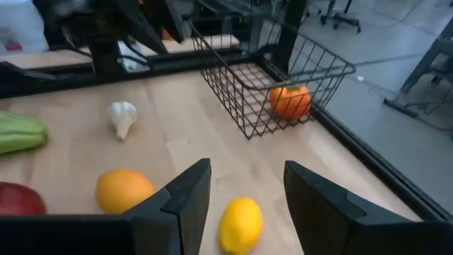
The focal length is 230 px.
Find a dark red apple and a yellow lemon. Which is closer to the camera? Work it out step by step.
Dark red apple: at (21, 201), depth ≈ 21.6 cm
Yellow lemon: at (241, 222), depth ≈ 25.5 cm
Comparison: 21.6 < 25.5
Closer: dark red apple
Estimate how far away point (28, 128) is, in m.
0.333
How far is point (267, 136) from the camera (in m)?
0.423
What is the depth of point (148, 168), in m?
0.345
